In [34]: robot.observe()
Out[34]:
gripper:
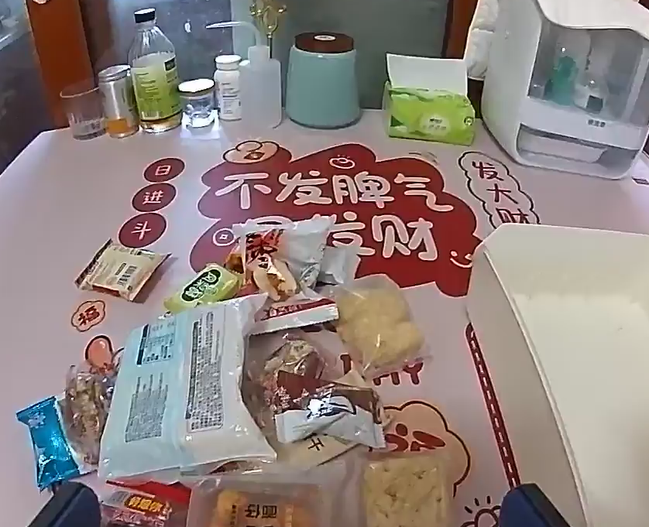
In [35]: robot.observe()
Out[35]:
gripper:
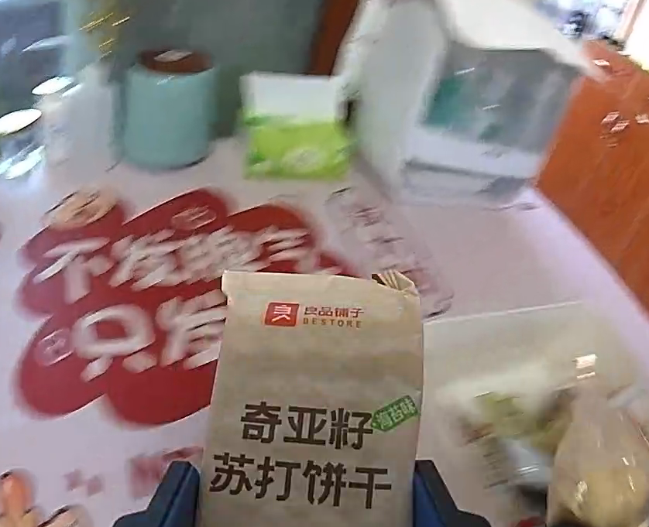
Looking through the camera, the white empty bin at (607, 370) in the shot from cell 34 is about 388 mm away.
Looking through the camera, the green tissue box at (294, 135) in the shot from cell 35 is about 568 mm away.
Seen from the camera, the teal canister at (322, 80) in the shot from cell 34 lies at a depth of 658 mm.
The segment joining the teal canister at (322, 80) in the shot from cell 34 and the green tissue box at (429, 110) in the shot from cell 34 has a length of 158 mm.
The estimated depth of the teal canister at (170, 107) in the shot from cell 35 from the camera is 507 mm.
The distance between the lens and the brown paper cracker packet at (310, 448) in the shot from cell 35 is 112 mm.
